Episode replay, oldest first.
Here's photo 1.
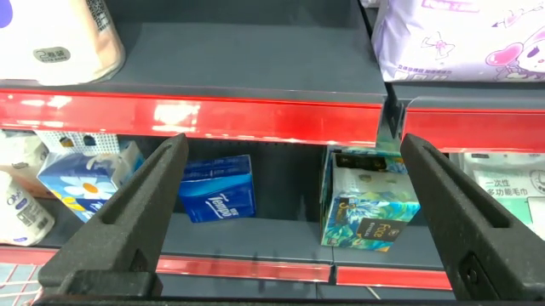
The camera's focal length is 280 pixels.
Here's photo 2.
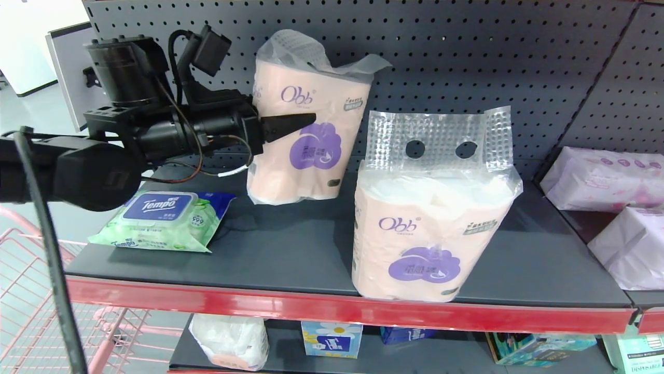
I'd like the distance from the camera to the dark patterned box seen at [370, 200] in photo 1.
436 millimeters.
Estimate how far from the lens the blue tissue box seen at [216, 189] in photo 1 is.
549 millimeters.
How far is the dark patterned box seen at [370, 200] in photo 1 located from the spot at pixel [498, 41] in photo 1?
275 millimeters.
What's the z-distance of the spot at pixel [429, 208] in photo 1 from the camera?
100 millimeters.
